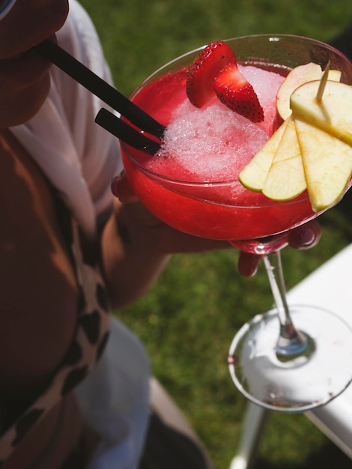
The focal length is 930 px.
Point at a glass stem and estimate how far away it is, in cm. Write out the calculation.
Position in the image: (287, 326)
Opposite edges: (270, 253), (293, 354)
Size in pixels = sqrt((293 - 270)^2 + (354 - 253)^2) = 104 px
True size ≈ 6.3 cm
Distance = focal length * true size / size in pixels = 930 * 6.3 / 104 = 56.3 cm
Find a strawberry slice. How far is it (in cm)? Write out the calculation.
Position in the image: (207, 72)
Opposite edges: (191, 102), (223, 42)
Size in pixels = sqrt((223 - 191)^2 + (102 - 42)^2) = 68 px
True size ≈ 3.4 cm
Distance = focal length * true size / size in pixels = 930 * 3.4 / 68 = 46.5 cm
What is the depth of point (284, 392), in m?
0.569
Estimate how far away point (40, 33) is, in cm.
42.5
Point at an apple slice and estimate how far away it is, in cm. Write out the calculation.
Position in the image: (286, 168)
Opposite edges: (281, 199), (291, 116)
Size in pixels = sqrt((291 - 281)^2 + (199 - 116)^2) = 84 px
True size ≈ 3.7 cm
Distance = focal length * true size / size in pixels = 930 * 3.7 / 84 = 41.0 cm
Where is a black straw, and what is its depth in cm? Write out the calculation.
Position in the image: (99, 88)
Opposite edges: (41, 43), (162, 133)
Size in pixels = sqrt((162 - 41)^2 + (133 - 43)^2) = 151 px
True size ≈ 7.4 cm
Distance = focal length * true size / size in pixels = 930 * 7.4 / 151 = 45.6 cm
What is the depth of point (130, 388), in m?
0.671
